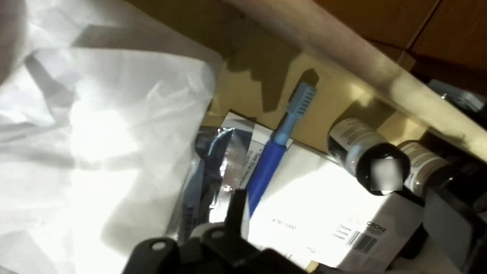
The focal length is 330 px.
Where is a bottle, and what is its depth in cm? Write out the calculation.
Position in the image: (360, 149)
Edge pixels: (332, 126), (401, 185)
Span in pixels = √((401 − 332)² + (185 − 126)²) = 91 px
Actual span ≈ 5.7 cm
Depth = focal length × actual span ÷ span in pixels = 330 × 5.7 ÷ 91 = 20.7 cm
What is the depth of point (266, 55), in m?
0.18
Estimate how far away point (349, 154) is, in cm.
19.8
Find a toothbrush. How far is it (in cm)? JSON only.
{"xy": [275, 148], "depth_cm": 20.1}
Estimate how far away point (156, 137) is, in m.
0.15
